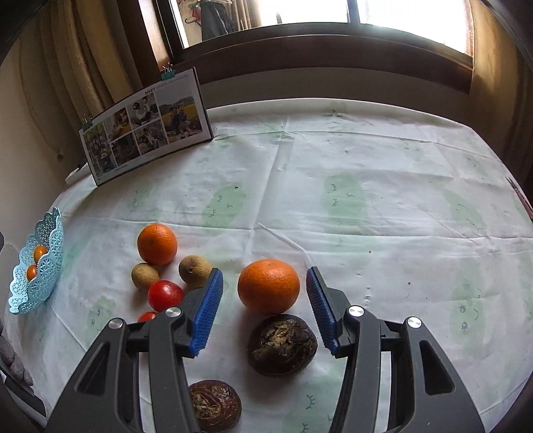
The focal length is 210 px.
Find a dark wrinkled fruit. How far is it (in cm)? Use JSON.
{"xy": [281, 344], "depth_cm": 9.5}
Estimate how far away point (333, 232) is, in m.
0.17
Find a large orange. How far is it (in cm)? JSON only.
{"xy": [268, 285], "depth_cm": 11.3}
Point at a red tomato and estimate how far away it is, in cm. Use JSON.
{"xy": [165, 294], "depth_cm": 13.1}
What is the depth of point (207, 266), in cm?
15.0
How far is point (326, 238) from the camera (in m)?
0.16
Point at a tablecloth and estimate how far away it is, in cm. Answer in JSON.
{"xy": [366, 199], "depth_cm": 18.3}
